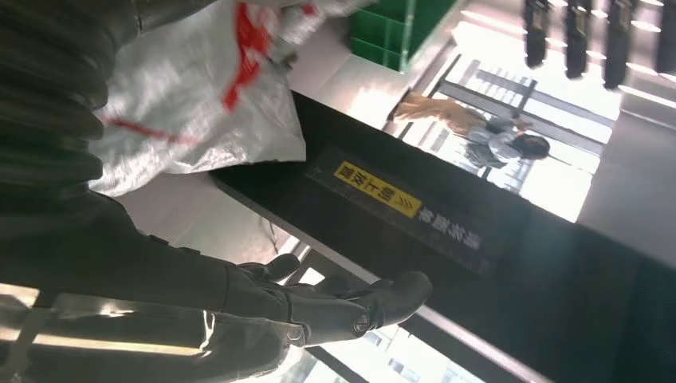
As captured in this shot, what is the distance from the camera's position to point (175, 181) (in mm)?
284

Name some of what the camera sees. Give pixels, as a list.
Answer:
- bag [198, 103]

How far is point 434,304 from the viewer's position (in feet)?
0.92
